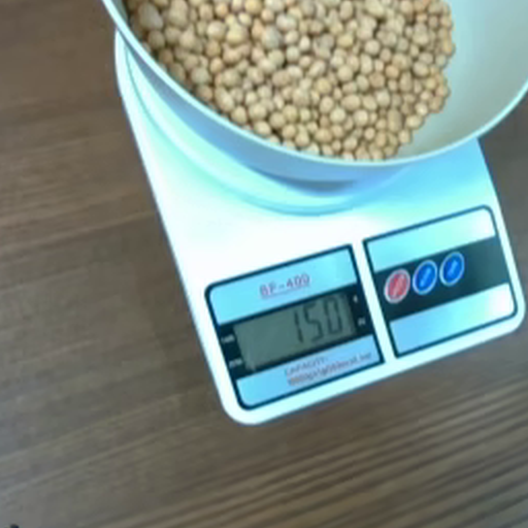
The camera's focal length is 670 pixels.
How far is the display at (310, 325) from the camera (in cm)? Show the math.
Real size: about 5.1 cm
Edges: (239, 348), (349, 313)
Size in pixels = sqrt((349 - 239)^2 + (348 - 313)^2) = 115 px
Distance = focal length * real size / size in pixels = 670 * 5.1 / 115 = 29.7 cm
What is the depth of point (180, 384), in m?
0.291
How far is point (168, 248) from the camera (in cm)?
29.6
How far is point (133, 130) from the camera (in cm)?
29.7
